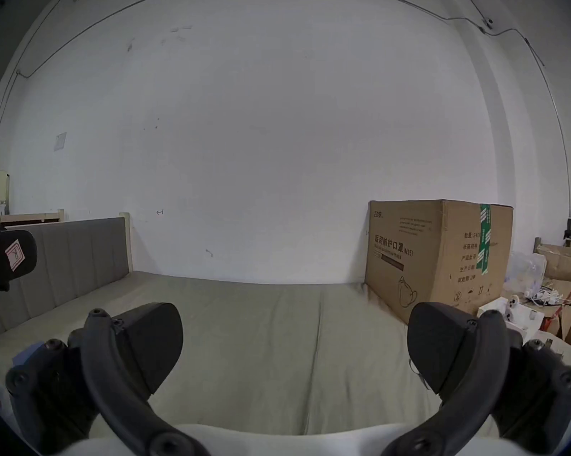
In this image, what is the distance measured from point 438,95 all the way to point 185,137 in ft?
6.037

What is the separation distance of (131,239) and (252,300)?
923 millimetres

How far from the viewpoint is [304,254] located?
1.143 m

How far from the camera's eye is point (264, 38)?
3.171ft

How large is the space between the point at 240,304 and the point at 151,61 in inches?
70.08

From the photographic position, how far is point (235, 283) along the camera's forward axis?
43.87 inches

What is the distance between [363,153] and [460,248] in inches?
30.33

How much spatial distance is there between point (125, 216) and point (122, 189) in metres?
0.193

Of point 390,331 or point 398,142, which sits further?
point 398,142

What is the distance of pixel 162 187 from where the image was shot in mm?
1076

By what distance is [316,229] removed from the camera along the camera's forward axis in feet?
3.701

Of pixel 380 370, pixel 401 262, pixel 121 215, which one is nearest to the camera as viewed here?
pixel 380 370

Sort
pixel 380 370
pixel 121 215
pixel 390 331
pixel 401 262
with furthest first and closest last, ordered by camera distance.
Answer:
1. pixel 121 215
2. pixel 401 262
3. pixel 390 331
4. pixel 380 370

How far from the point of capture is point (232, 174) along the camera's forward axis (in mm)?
1080

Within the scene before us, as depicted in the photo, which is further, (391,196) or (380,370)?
(391,196)

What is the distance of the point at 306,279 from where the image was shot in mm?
1161

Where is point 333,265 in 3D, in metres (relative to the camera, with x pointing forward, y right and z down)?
(1.156, 0.279, 0.220)

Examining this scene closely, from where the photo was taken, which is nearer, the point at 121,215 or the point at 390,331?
the point at 390,331

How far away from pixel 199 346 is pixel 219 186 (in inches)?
32.45

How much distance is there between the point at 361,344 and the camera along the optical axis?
57.9 cm

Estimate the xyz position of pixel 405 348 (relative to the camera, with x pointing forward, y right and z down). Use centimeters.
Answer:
(51.6, 38.4, 40.6)

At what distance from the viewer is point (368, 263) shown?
1.123m

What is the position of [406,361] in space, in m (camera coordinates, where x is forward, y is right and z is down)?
(0.453, 0.352, 0.411)
